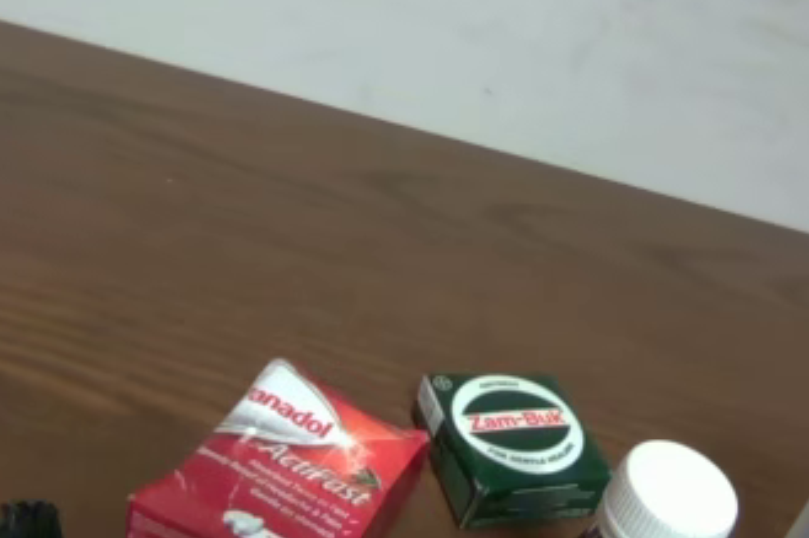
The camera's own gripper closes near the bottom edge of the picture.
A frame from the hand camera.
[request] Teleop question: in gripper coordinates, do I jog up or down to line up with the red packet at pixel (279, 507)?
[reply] down
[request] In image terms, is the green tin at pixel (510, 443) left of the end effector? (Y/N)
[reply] N
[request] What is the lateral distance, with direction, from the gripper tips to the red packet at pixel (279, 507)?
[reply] 4.7 centimetres to the left
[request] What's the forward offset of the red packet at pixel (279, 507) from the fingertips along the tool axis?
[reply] 12.5 centimetres
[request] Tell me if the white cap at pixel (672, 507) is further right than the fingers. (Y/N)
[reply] Y
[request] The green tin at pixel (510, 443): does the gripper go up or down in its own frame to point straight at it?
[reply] down
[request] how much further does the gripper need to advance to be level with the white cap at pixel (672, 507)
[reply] 7.4 centimetres
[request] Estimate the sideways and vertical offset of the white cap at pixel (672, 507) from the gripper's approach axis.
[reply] 6.0 centimetres to the right, 6.6 centimetres down
